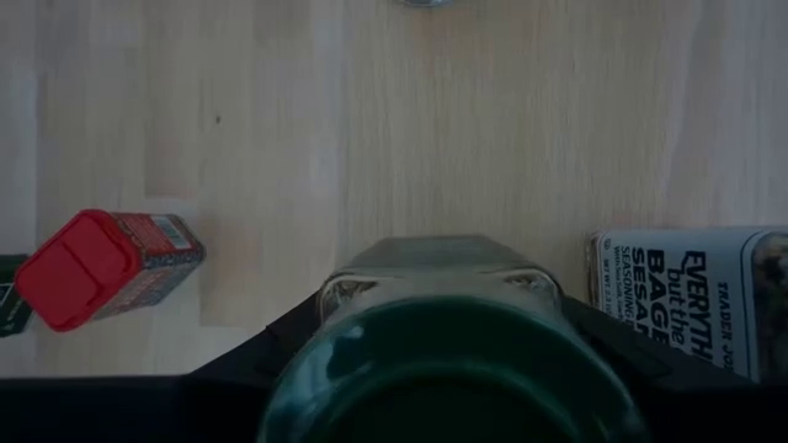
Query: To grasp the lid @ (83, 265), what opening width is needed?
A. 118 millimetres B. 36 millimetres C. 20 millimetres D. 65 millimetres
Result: D
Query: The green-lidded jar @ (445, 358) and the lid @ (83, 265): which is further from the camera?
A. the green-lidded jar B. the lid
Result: B
